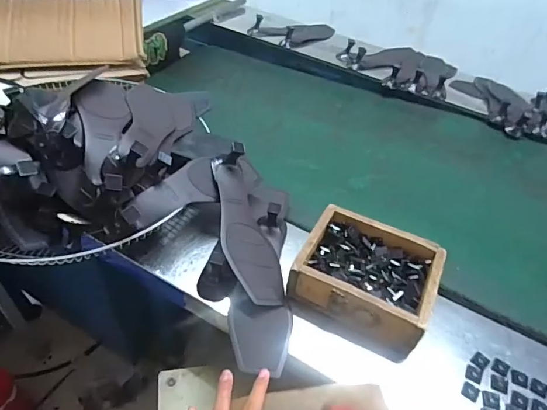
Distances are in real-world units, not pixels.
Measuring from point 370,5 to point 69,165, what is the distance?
5.511ft

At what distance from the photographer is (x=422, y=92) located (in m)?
1.019

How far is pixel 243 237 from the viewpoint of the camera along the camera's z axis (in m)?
0.582

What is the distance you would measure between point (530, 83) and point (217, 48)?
4.243 ft

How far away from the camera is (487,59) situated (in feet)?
5.643

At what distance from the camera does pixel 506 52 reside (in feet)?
5.442

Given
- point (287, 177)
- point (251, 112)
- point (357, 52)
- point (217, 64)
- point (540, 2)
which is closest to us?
point (287, 177)

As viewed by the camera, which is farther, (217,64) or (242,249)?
(217,64)

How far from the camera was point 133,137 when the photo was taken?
58.9cm

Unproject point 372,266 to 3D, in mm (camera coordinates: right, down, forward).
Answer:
(142, 88, 588)

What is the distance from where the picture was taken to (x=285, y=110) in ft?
3.212

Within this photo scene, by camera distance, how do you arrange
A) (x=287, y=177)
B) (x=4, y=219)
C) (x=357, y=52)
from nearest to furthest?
(x=4, y=219) < (x=287, y=177) < (x=357, y=52)

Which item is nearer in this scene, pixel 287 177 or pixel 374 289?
pixel 374 289

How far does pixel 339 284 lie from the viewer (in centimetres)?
51.6

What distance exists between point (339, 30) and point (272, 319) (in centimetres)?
174.6

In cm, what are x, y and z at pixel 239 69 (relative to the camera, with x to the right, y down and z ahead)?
(-9.7, -38.9, 118.0)

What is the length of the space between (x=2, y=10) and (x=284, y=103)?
24.29 inches

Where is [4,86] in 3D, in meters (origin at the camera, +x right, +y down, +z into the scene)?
(-0.358, -0.158, 0.545)

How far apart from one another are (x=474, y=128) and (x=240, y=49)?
2.265ft

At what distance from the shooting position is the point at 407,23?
1800 mm

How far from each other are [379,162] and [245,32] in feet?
2.019

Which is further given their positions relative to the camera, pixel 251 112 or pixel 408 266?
pixel 251 112

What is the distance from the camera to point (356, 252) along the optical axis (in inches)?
23.72
